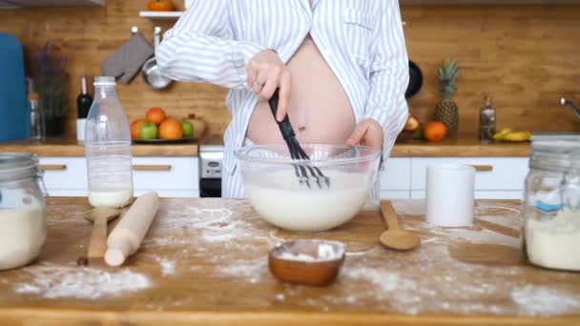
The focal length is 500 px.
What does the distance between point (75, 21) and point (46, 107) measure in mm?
480

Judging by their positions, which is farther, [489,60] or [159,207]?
[489,60]

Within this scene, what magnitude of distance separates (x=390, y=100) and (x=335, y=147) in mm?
351

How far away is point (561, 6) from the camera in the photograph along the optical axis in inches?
101

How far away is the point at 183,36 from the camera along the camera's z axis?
1.10 m

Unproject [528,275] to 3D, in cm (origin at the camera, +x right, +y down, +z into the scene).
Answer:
(30, 14, 63)

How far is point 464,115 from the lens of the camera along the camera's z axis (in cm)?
265

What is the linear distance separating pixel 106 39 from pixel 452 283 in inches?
97.3

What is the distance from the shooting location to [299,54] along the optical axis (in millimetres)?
1228

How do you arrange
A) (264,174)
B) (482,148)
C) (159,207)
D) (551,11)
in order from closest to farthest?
(264,174), (159,207), (482,148), (551,11)

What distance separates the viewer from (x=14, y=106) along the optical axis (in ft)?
8.13

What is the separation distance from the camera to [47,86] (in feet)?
8.42

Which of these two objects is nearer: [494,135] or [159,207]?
[159,207]

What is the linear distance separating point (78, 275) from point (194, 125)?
6.32 ft

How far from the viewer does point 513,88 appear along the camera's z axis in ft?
8.62

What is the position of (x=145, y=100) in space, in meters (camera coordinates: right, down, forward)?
(-0.77, -0.33, 2.65)

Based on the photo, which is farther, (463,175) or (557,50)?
(557,50)

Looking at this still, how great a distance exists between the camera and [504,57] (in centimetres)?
261

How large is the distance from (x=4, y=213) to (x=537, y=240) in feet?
2.28

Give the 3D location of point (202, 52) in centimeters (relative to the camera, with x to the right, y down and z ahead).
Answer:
(-19, -24, 108)

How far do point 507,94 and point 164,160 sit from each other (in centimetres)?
179

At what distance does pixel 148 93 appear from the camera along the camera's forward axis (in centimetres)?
264

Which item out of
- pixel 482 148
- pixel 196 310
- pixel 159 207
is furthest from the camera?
pixel 482 148
